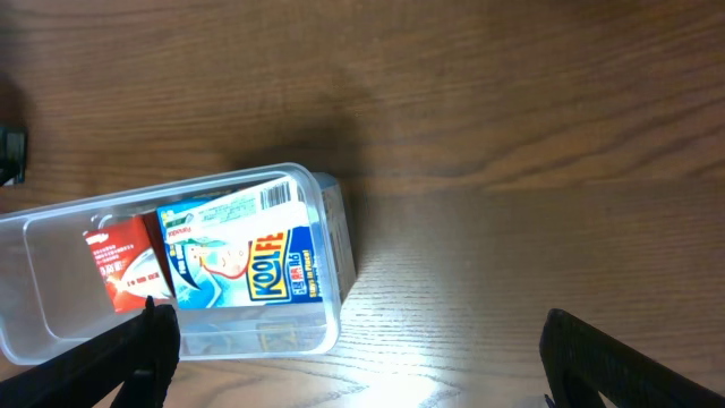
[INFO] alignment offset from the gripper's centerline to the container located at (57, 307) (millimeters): left: 299; down: 172
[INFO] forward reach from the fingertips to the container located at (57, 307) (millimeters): 209
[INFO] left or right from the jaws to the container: left
